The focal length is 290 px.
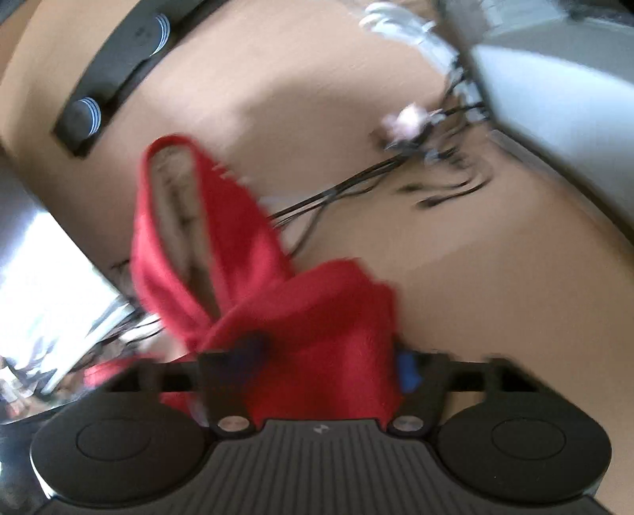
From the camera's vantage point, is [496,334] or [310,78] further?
[310,78]

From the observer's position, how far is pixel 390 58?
260mm

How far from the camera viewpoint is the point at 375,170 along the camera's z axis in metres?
0.32

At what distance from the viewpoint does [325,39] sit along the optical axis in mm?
248

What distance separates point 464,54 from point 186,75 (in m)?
0.30

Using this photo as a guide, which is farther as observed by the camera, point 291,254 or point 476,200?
point 291,254

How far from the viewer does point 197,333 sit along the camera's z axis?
267mm

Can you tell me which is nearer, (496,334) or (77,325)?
(496,334)

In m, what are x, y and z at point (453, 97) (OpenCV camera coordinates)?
(0.147, -0.189, 0.268)

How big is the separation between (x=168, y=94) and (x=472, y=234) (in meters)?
0.36

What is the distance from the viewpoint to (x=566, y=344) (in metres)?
0.12

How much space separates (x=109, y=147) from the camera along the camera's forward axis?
1.019 ft

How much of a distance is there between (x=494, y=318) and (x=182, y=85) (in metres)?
0.38

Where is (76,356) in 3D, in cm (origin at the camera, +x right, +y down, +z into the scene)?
(-47.5, 17.2, 41.2)

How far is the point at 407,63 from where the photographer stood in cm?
26.2

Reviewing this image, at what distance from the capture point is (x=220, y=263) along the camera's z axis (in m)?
0.25

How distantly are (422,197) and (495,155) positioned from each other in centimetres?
9.4

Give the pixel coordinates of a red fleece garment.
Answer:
(317,317)
